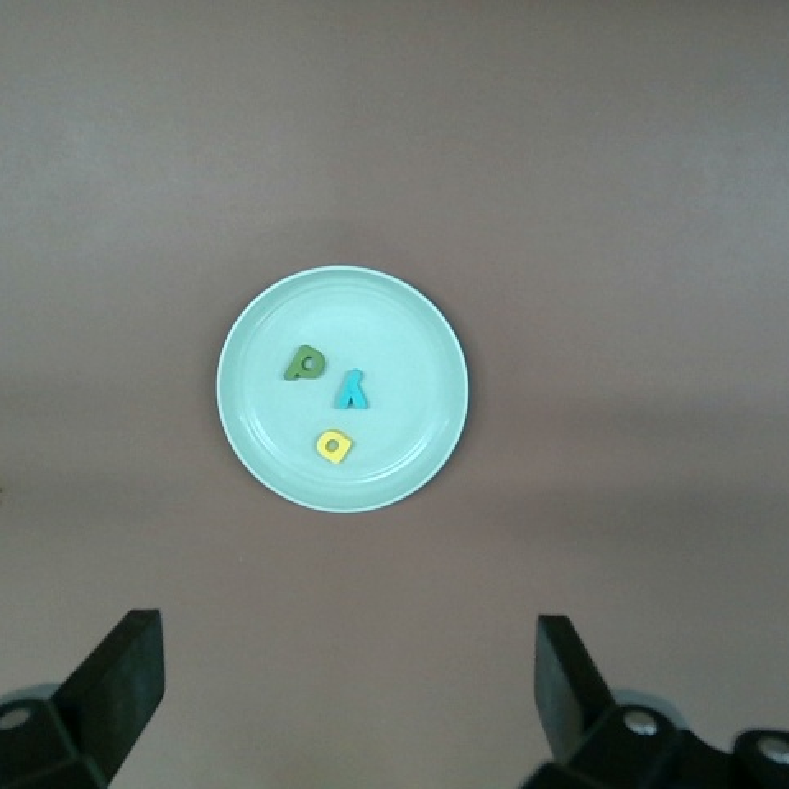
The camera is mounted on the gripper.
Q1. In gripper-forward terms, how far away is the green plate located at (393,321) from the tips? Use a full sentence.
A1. The fingertips would draw level with the green plate located at (393,321) after a forward move of 354 millimeters.

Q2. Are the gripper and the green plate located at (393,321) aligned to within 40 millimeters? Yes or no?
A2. no

